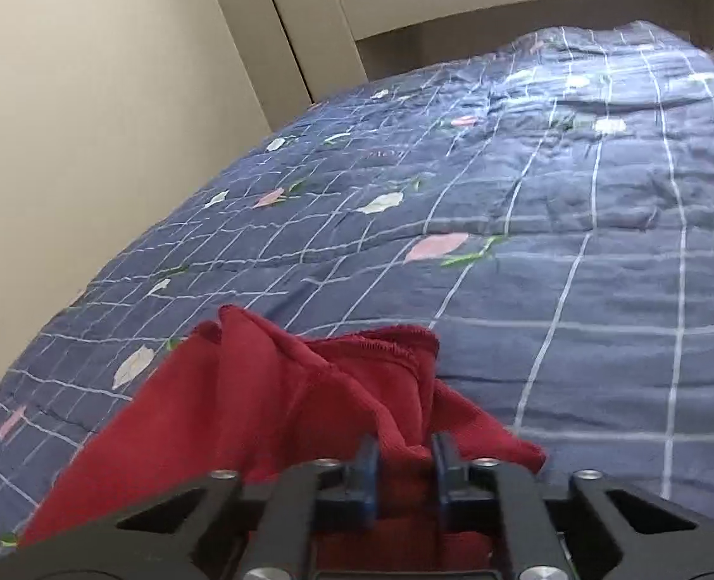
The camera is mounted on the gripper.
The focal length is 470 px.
How far would I have to move to get from the spot at x=629, y=202 to the spot at x=262, y=237 in a straight line (centimetres)?

37.9 centimeters

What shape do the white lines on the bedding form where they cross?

Squares or rectangles, in a grid

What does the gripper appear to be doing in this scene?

It seems to be gripping a piece of red fabric on a bed, perhaps to move or fold it.

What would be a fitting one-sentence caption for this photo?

A robotic gripper holds a red cloth above a bed with a patterned blue cover.

